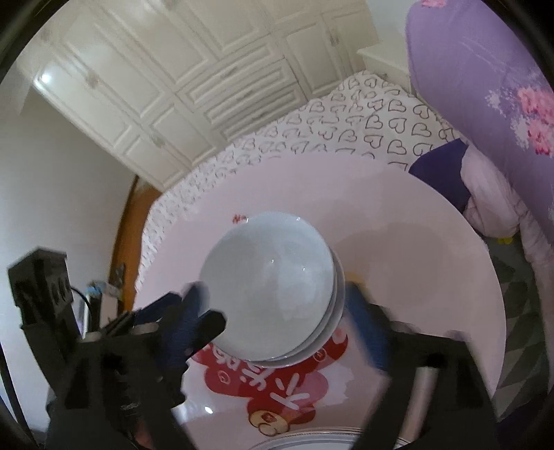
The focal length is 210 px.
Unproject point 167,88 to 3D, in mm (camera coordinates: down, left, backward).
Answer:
(-984, 740, -1131)

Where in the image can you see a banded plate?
[311, 438]

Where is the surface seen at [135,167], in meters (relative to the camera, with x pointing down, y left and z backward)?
(-0.546, 1.238, -1.591)

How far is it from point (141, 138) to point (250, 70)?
39.56 inches

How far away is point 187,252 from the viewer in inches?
13.62

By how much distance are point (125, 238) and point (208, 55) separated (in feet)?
7.045

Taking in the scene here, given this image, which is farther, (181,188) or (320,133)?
(181,188)

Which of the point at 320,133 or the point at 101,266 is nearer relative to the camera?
the point at 320,133

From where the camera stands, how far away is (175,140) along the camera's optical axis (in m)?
1.493

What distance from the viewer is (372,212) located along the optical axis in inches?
8.85

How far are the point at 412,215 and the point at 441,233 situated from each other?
0.040m

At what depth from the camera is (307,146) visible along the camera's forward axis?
3.019ft

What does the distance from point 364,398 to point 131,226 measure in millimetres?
2670

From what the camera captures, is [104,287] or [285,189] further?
[104,287]

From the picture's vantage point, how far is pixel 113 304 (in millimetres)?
1488

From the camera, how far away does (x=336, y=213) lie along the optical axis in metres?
0.247

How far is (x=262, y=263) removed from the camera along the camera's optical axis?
0.179 m

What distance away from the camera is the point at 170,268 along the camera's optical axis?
350 mm
